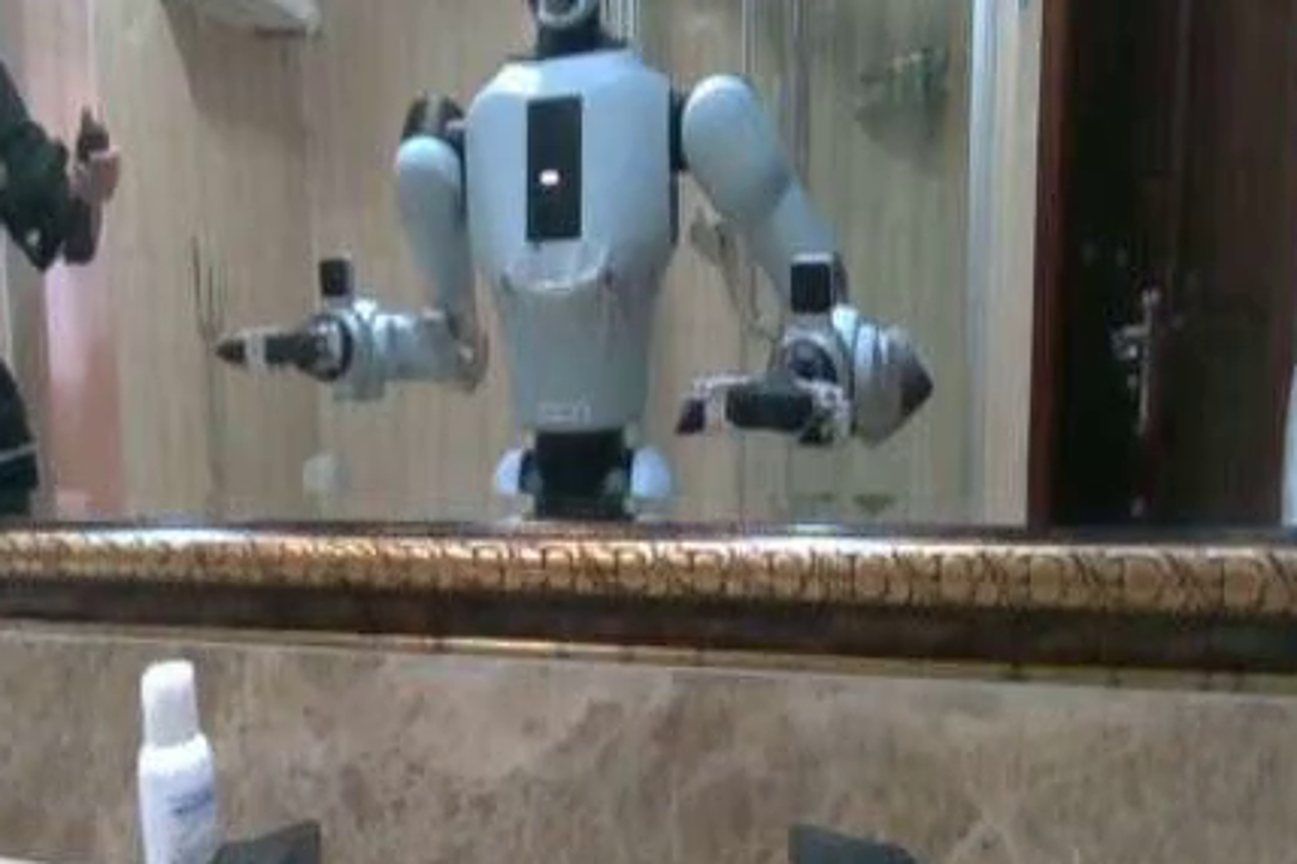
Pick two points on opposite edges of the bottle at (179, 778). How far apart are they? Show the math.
Physical size ≈ 3.9 cm
Edge pixels: (139, 781), (217, 776)
Apparent size = √((217 − 139)² + (781 − 776)²) = 78 px
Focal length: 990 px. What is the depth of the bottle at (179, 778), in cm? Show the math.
Depth = focal length × physical size ÷ apparent size = 990 × 3.9 ÷ 78 = 49.5 cm
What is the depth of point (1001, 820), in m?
0.47
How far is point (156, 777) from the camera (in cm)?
49.9
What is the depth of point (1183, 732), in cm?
44.7
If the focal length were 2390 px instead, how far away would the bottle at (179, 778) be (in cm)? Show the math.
Depth = focal length × physical size ÷ apparent size = 2390 × 3.9 ÷ 78 = 119.5 cm
